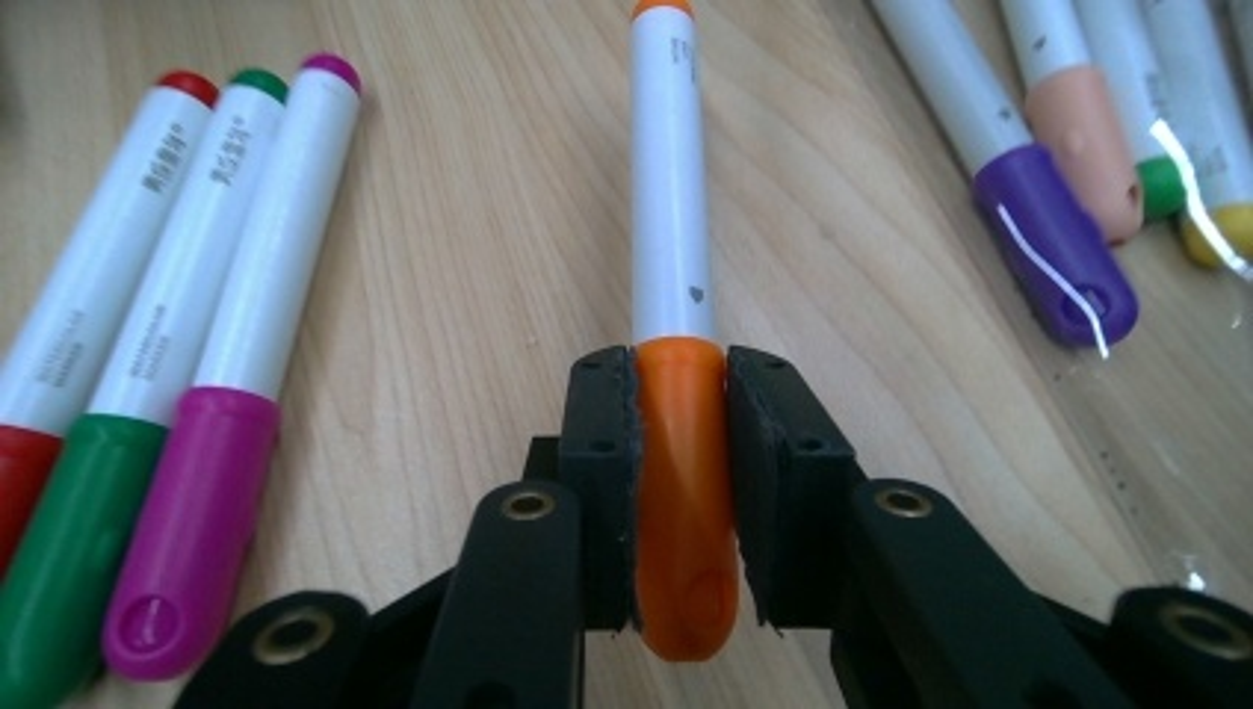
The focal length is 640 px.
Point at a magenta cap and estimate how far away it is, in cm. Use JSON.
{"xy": [166, 615], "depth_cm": 10.2}
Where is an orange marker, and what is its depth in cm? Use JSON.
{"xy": [684, 553], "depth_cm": 8.4}
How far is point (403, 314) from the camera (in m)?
0.139
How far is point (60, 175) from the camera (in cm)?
15.1
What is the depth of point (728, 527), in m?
0.087
